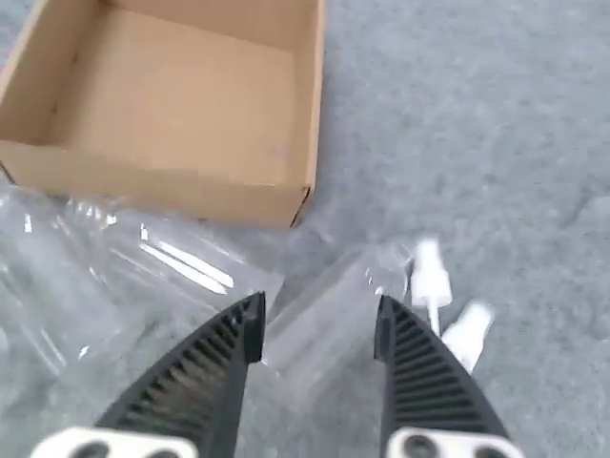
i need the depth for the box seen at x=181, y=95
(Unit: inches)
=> It's 12 inches away.
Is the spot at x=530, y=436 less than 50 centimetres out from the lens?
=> yes
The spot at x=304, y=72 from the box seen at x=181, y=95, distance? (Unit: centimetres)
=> Close to 9 centimetres.
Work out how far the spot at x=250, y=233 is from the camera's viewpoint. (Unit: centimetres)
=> 26 centimetres, roughly.
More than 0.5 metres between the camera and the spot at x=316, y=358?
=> no
